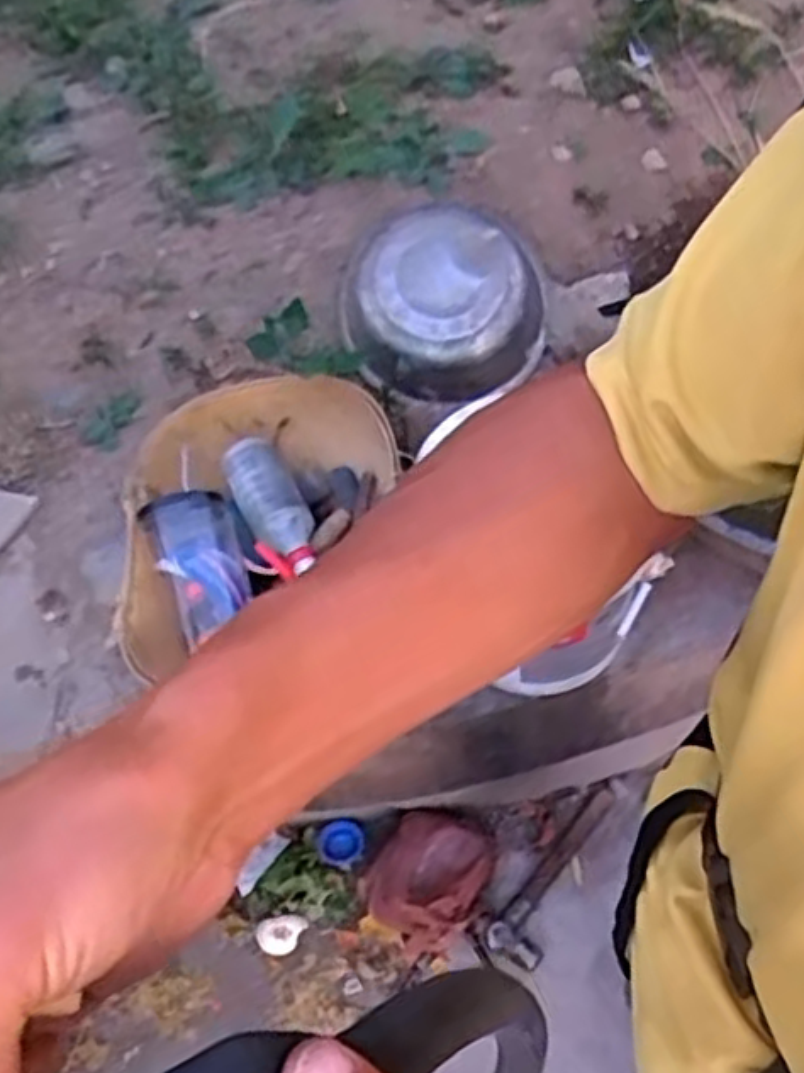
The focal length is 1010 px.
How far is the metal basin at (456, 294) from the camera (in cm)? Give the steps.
Opposite edges: (340, 306), (546, 306)
Physical span ≈ 26.6 cm
Span in pixels = 546 − 340 = 206 px
Distance from the camera = focal length × physical span / span in pixels = 1010 × 26.6 / 206 = 130.4 cm
